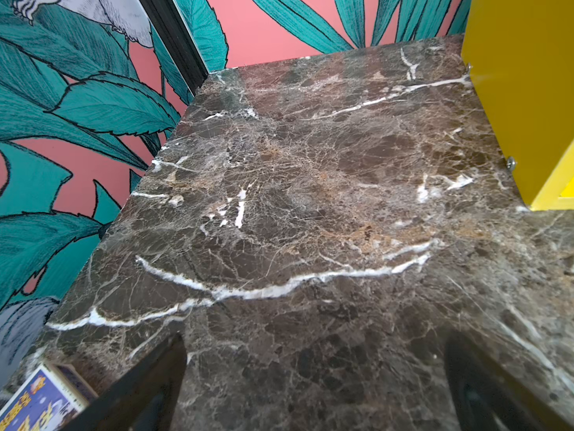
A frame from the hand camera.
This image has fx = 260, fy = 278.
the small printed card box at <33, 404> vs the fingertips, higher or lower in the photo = lower
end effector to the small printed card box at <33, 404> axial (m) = 0.019
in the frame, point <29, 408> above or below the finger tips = below
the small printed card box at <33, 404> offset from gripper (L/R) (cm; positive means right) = -15.5
